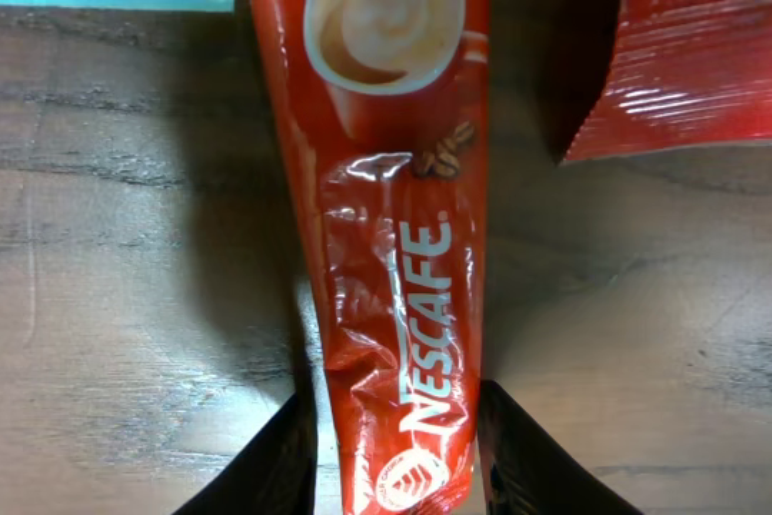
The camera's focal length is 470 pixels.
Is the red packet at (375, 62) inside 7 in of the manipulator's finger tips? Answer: yes
